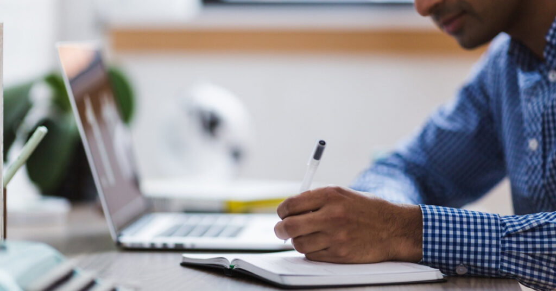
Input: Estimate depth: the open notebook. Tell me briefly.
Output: Around 955 millimeters.
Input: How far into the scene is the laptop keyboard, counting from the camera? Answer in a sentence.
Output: It's roughly 1268 millimeters from the lens.
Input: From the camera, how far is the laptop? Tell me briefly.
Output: 1331 millimeters from the camera.
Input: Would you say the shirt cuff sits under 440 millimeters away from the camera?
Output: Nope
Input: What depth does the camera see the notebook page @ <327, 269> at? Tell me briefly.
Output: About 968 millimeters from the camera.
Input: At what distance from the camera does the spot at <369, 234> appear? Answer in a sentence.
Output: The spot at <369, 234> sits about 1018 millimeters away.
